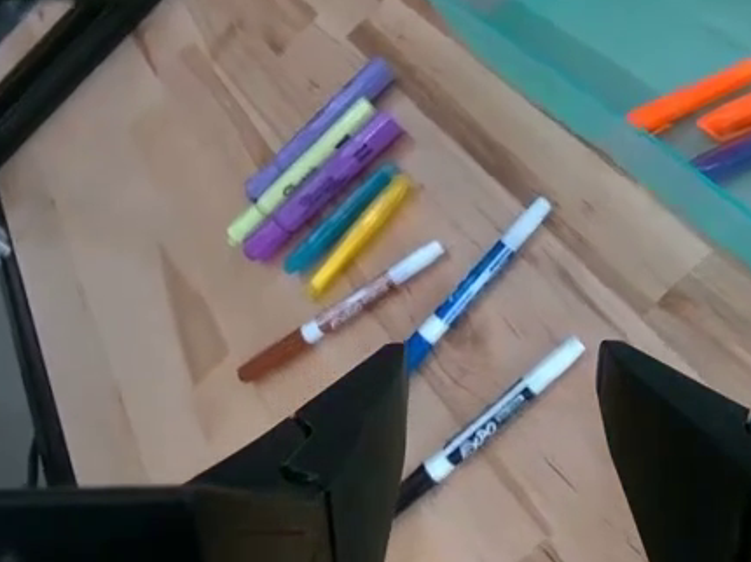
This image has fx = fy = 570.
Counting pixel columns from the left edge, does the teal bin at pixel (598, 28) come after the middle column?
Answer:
yes
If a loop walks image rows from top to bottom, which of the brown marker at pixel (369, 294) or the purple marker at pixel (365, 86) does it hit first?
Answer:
the purple marker
